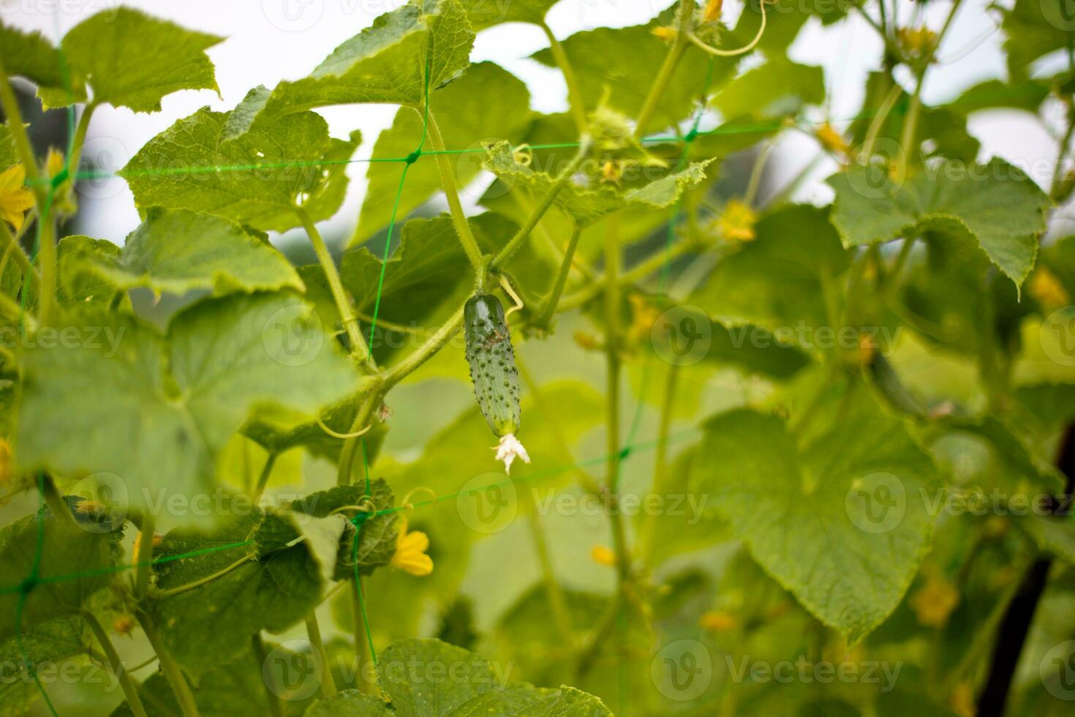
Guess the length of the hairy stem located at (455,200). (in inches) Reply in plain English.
I make the hairy stem located at (455,200) about 3.2 in.
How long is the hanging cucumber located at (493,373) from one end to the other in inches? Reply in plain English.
That's around 3.0 in.
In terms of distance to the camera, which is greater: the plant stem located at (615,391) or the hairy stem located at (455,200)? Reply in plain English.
The plant stem sits farther back.
